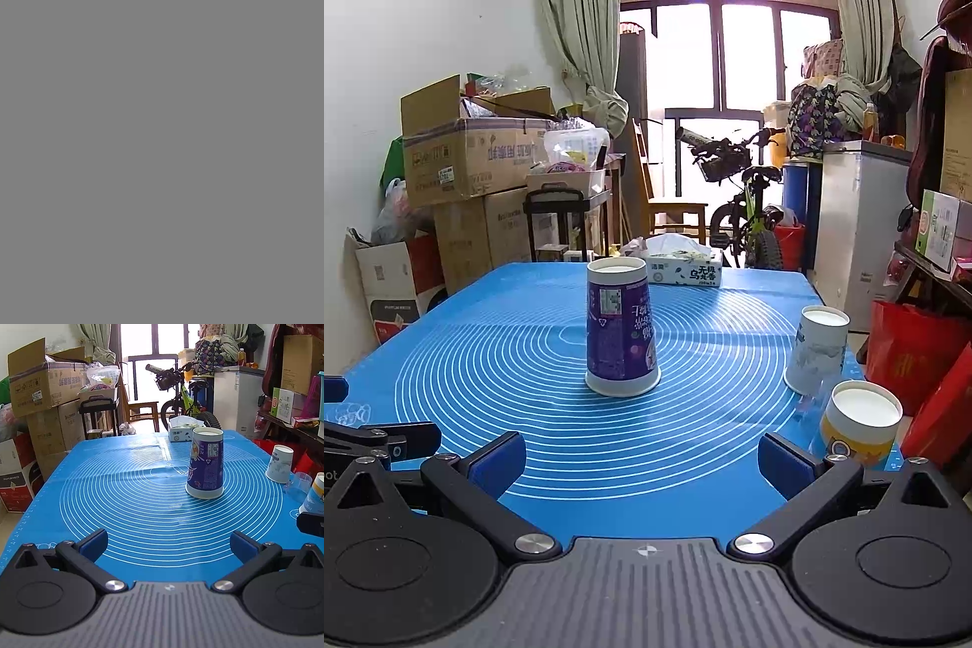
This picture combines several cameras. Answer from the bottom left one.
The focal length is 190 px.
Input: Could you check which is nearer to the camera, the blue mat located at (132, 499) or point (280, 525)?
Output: It looks like point (280, 525) is nearer.
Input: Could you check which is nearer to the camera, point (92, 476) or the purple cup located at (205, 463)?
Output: It looks like the purple cup located at (205, 463) is nearer.
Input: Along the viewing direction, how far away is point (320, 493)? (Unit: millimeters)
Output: Looks like 238 mm.
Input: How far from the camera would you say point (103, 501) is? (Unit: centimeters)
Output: Close to 36.6 cm.
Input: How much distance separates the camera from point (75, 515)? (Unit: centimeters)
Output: I'd say 33.1 cm.
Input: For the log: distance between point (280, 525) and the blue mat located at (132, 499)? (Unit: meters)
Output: Close to 0.285 m.
